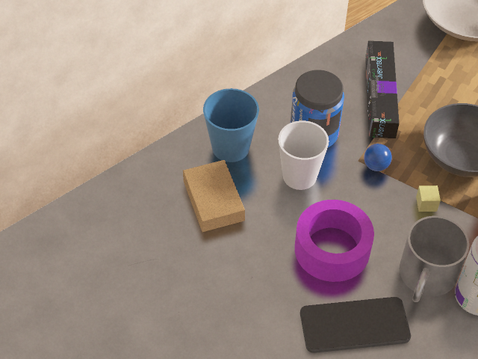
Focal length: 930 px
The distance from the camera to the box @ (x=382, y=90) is 1.50 m.
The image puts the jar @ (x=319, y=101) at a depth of 1.39 m.
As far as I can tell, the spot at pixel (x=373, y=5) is 2.81 m from the camera.
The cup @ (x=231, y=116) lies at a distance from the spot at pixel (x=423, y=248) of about 0.36 m.
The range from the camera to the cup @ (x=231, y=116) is 1.47 m.
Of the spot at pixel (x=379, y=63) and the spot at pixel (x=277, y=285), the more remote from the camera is the spot at pixel (x=379, y=63).
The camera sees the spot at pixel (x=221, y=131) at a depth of 1.39 m.
